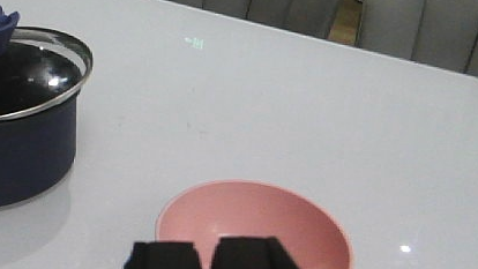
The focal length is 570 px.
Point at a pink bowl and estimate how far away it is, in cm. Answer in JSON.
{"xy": [270, 224], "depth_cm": 45.1}
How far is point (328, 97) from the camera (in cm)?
74.0
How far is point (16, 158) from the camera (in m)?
0.460
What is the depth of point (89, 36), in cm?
84.4
